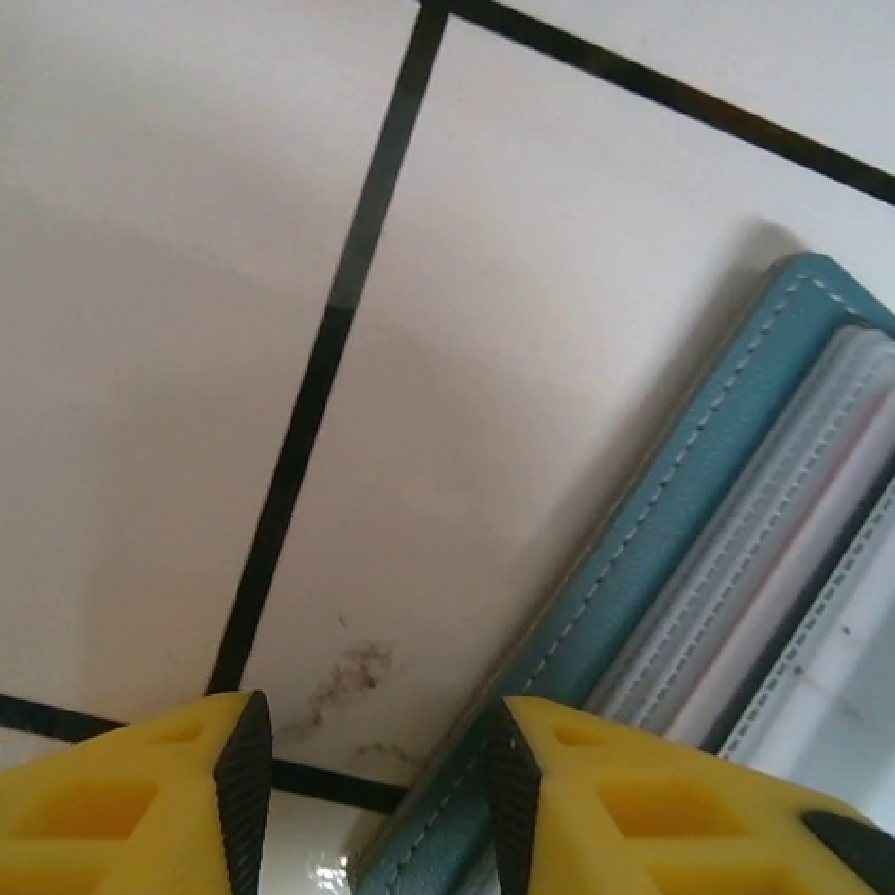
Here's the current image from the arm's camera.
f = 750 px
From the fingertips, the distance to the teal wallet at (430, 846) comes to 1.8 centimeters.
